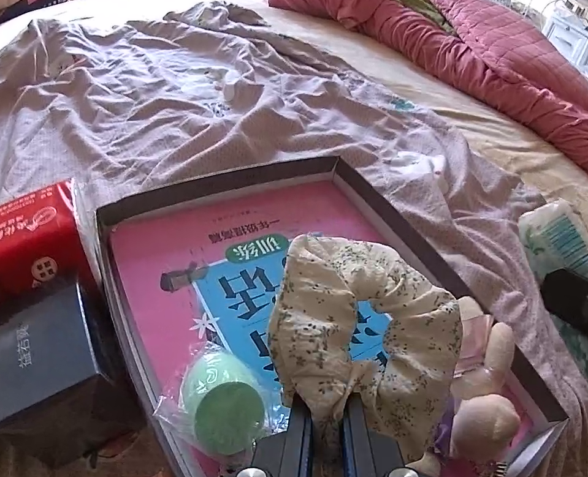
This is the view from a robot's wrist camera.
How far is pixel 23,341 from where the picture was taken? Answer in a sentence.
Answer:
That's 0.155 m.
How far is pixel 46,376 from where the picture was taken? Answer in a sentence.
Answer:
That's 0.142 m.
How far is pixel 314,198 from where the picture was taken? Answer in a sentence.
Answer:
That's 0.344 m.
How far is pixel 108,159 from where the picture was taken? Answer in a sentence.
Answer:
That's 0.360 m.
